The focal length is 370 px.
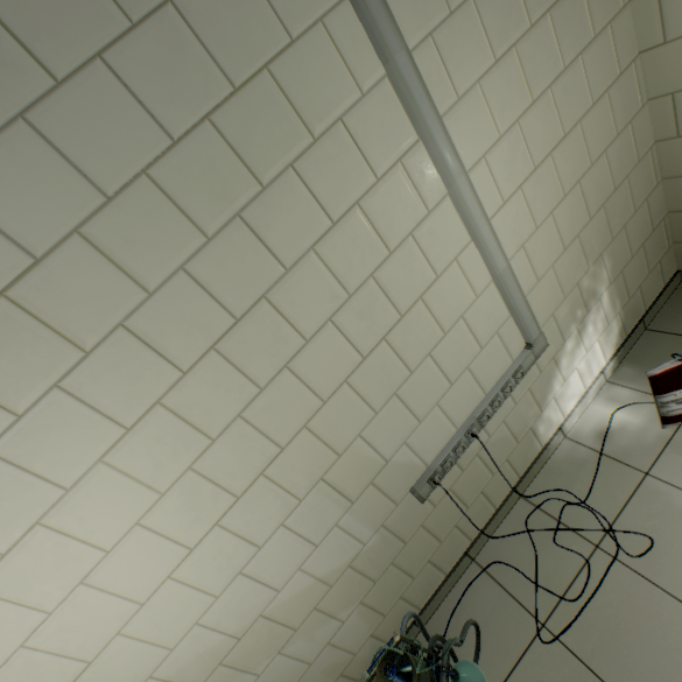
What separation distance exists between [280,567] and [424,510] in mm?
815

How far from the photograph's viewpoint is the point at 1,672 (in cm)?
120

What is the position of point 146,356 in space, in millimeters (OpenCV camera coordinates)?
(-622, 50, 1200)

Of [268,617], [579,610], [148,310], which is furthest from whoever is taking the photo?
[579,610]

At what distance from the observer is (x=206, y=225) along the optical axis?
3.94 ft

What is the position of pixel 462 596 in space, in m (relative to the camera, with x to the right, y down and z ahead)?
(0.72, 1.52, 2.17)

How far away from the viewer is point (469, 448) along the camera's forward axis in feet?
6.73

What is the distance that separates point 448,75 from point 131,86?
3.74ft

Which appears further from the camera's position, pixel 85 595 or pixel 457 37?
pixel 457 37

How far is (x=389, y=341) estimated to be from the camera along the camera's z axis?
1.64 metres

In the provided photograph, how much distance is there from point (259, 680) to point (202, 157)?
2.22 m

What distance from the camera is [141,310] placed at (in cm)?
117

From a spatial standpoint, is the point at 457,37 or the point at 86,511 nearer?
the point at 86,511

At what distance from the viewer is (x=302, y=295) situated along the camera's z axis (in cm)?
140

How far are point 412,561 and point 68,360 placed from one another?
6.29 feet

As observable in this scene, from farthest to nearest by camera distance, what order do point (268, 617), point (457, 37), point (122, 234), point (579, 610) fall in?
point (579, 610) > point (268, 617) > point (457, 37) > point (122, 234)

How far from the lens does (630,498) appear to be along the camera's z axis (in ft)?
6.63

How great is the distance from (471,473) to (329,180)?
5.68ft

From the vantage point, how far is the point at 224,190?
1204 mm

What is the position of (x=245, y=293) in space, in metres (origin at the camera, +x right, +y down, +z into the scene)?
(-0.33, -0.16, 1.30)

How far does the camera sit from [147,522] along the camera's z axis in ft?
4.32

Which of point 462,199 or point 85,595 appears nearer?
point 85,595

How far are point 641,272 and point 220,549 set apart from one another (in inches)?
117
